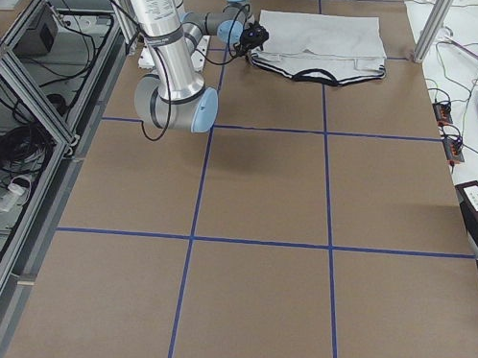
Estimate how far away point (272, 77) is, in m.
1.394
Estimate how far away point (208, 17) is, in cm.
115.5
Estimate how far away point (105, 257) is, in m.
0.988
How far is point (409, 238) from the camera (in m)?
1.024
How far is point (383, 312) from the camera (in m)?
0.911
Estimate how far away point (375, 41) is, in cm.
148.5
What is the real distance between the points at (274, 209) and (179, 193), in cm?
30.2
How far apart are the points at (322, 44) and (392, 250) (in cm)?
87.7
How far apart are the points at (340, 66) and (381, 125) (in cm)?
31.0
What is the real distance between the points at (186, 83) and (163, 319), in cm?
59.9
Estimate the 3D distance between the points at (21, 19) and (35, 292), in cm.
131.2
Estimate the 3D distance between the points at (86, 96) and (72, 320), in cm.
172.8
